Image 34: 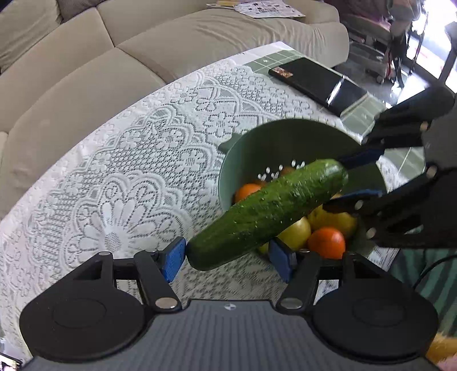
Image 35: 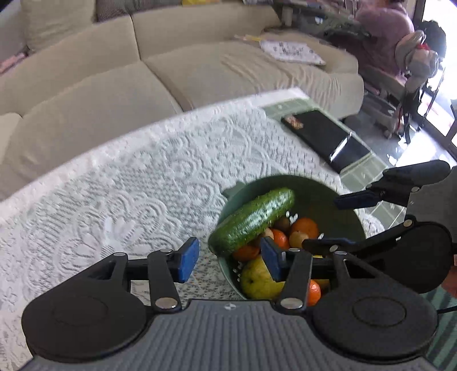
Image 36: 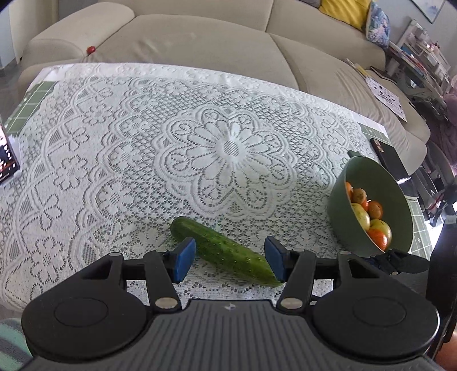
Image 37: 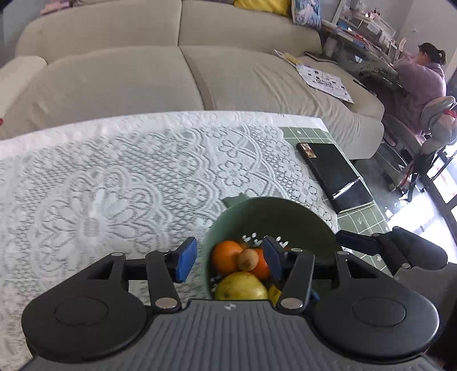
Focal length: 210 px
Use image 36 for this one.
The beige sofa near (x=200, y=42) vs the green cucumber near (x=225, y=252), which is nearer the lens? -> The green cucumber.
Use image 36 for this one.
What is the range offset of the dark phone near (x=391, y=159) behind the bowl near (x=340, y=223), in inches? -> 8.8 inches.
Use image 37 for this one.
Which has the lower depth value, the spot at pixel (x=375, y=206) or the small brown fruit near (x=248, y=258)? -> The small brown fruit near (x=248, y=258).
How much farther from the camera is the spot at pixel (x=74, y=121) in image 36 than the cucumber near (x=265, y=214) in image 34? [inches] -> 6.8 inches.
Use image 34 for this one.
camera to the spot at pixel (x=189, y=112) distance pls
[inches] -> 15.9 inches.
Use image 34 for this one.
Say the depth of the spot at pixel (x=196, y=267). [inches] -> 5.6 inches.
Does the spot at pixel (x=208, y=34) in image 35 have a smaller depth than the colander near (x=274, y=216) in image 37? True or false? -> False.
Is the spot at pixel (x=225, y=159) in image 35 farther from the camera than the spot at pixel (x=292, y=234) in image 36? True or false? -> True.
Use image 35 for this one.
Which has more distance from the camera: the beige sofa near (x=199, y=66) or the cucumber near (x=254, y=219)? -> The beige sofa.
